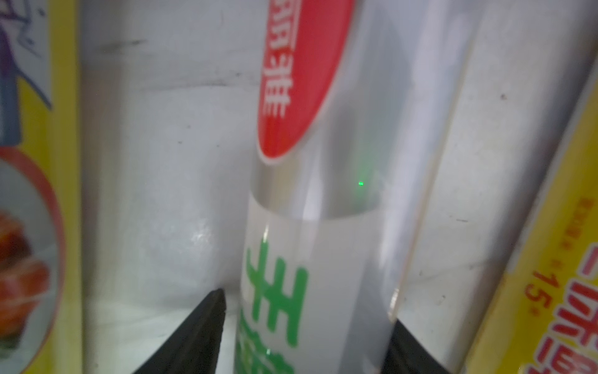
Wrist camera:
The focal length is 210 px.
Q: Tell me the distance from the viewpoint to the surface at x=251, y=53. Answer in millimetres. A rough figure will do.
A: Somewhere near 74 millimetres.
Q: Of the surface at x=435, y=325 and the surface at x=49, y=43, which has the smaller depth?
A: Going with the surface at x=49, y=43.
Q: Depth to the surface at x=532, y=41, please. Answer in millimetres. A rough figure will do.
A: That's 78 millimetres.
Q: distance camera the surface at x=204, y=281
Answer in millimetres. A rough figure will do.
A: About 95 millimetres.
